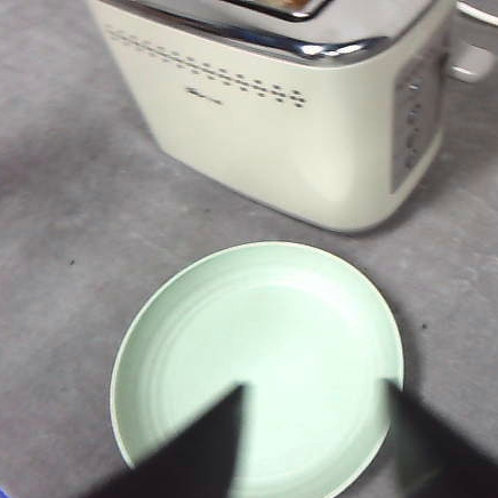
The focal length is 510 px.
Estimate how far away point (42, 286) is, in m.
0.434
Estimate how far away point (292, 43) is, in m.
0.279
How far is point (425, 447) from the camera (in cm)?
8.8
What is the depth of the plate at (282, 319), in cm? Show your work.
Real size ≈ 19.3 cm
Opposite edges: (146, 304), (375, 453)
Apparent size = √((375 - 146)² + (453 - 304)²) = 273 px
Distance from the camera = focal length · real size / apparent size = 510 · 19.3 / 273 = 36.1 cm
